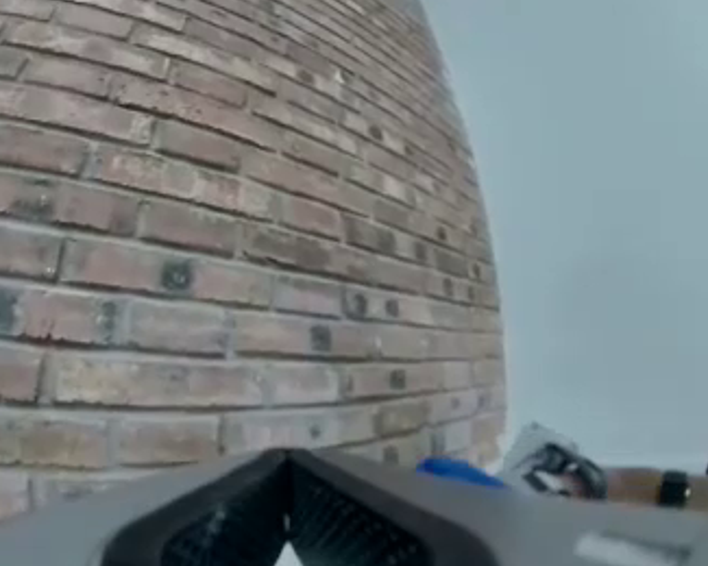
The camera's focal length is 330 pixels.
- What's the camera's distance to the point at (460, 408)?
(A) 184.4 centimetres
(B) 107.8 centimetres
(C) 63.1 centimetres
- C
- From this vantage point, how far off is the point at (290, 240)?
(A) 42.7 centimetres
(B) 20.0 centimetres
- A
- Distance of the point at (203, 288) from camera < 46 centimetres?
(A) No
(B) Yes
- B
- Taking 40 centimetres as the threshold, is the point at (171, 257) beyond it from the camera?
(A) No
(B) Yes
- A
- which is nearer, the point at (386, 118) or the point at (373, 377)
(A) the point at (386, 118)
(B) the point at (373, 377)
- B
